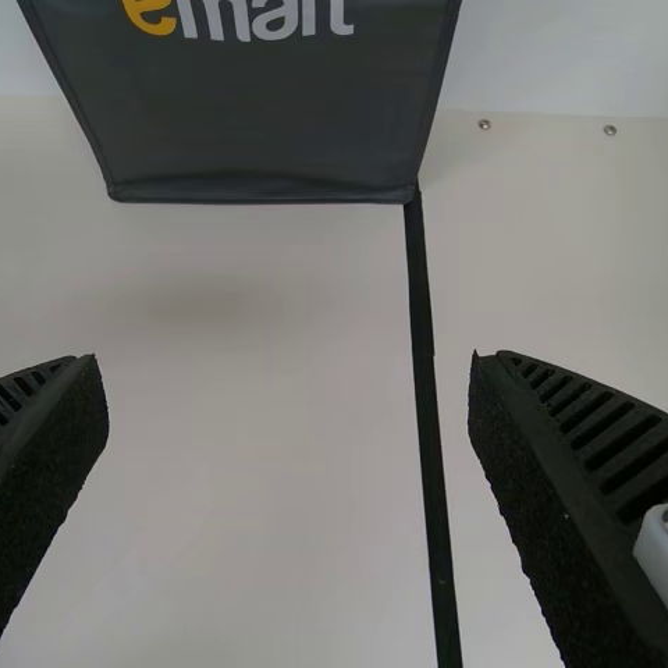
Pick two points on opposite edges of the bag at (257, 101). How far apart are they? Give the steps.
True span ~ 29.0 cm
Opposite edges: (68, 101), (436, 101)
Span in the image = 436 - 68 = 368 px
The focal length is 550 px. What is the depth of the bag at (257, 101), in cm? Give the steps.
Depth = focal length * true span / span in the image = 550 * 29.0 / 368 = 43.3 cm
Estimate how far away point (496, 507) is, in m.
0.42
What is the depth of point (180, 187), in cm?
51.1
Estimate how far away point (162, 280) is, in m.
0.49
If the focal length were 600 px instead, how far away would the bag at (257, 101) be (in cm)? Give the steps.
Depth = focal length * true span / span in the image = 600 * 29.0 / 368 = 47.3 cm
